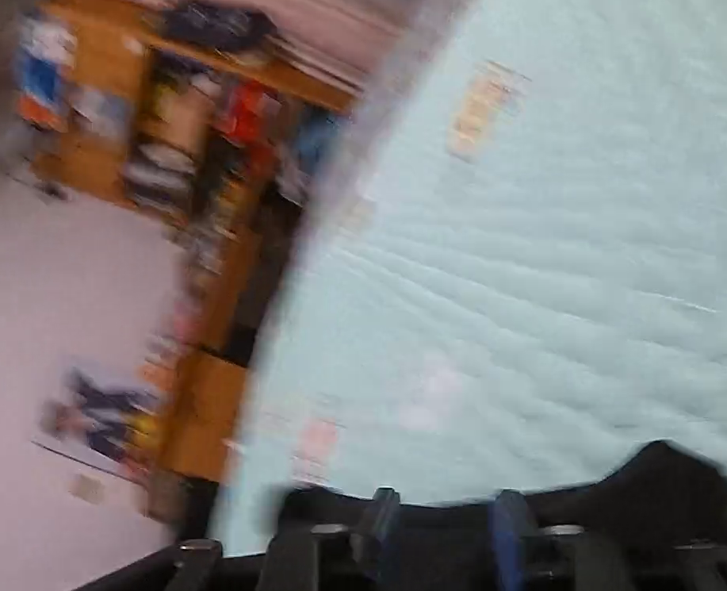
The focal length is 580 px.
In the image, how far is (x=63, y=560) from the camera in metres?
1.765

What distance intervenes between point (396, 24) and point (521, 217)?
85.92 inches

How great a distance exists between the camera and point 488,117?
0.438m

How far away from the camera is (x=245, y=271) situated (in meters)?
2.176

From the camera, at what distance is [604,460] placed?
0.167 m

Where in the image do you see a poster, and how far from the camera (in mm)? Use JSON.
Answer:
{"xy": [100, 410], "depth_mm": 2145}

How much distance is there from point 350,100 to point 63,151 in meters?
1.438

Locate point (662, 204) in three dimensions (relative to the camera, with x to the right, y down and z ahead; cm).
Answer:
(10.4, -3.5, 18.9)

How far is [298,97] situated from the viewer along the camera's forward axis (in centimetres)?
232.1

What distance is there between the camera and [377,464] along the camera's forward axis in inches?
14.62

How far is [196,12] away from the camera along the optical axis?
221.9 centimetres

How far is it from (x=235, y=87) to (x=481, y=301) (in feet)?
7.447

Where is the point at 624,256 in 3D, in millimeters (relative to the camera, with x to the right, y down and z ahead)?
(94, -16, 201)

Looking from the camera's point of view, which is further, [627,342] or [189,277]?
[189,277]

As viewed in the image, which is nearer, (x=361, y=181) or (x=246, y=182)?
(x=361, y=181)

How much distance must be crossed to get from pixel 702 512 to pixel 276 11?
2539mm

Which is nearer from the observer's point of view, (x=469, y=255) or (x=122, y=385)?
(x=469, y=255)

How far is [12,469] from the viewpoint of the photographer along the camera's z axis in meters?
1.873
